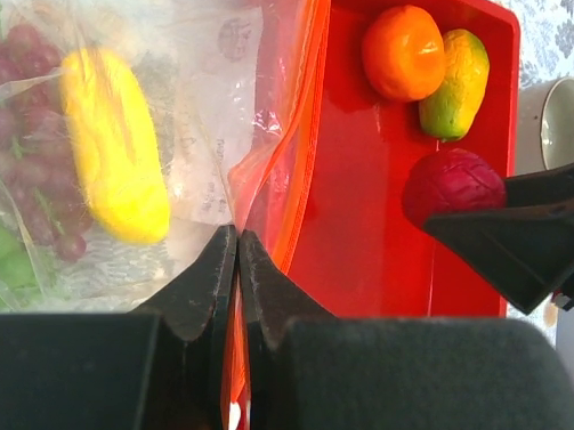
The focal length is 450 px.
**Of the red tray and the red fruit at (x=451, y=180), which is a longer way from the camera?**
The red tray, I'd say.

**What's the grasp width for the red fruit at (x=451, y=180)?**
Looks like 4.2 cm.

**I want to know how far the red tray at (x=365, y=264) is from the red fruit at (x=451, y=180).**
roughly 16.3 cm

